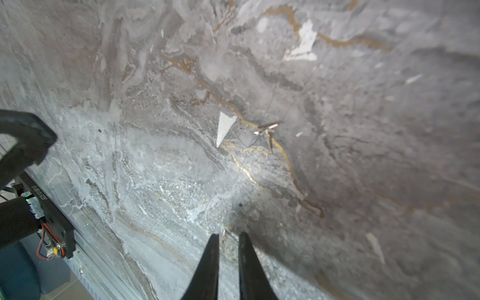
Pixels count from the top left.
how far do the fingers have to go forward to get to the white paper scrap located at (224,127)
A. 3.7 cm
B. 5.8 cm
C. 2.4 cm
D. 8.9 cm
C. 2.4 cm
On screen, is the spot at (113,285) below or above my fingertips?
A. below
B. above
A. below
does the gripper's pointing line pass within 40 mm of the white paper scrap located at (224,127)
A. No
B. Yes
A. No
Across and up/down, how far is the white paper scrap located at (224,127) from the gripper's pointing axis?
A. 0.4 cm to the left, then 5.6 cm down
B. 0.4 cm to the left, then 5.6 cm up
B. 0.4 cm to the left, then 5.6 cm up
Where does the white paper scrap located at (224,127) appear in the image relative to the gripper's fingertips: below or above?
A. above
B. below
A. above
